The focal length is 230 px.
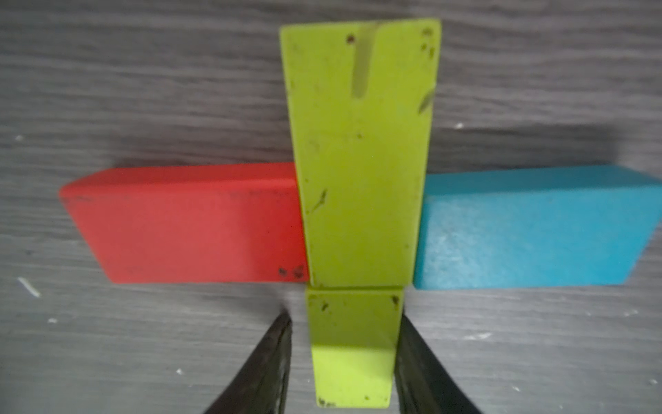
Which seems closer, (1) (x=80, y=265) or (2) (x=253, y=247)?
(2) (x=253, y=247)

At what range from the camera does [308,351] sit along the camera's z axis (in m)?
0.102

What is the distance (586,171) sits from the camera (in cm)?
6.1

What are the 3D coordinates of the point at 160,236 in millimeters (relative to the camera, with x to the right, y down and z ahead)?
(-48, 9, 62)

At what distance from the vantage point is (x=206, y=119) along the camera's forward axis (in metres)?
0.062

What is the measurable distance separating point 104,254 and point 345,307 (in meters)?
0.070

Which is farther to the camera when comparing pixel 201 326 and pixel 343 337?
pixel 201 326

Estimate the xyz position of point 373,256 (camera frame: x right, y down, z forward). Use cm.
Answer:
(1.0, 1.4, 6.3)

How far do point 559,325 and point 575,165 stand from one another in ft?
0.212

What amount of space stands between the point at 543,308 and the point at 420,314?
0.150ft

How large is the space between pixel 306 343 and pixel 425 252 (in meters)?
0.069

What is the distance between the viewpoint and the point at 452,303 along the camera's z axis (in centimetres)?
8.8

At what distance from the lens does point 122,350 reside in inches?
4.13

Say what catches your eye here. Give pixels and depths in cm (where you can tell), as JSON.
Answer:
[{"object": "red block", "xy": [186, 226], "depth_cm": 6.1}, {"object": "lime green block", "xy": [361, 161]}, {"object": "blue block", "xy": [519, 229], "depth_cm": 5.9}, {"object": "tabletop", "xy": [143, 89], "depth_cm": 5.9}]

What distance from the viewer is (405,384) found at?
79 millimetres

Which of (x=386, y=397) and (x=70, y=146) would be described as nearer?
(x=70, y=146)

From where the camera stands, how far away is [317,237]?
6.1 cm

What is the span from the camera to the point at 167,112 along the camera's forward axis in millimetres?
62
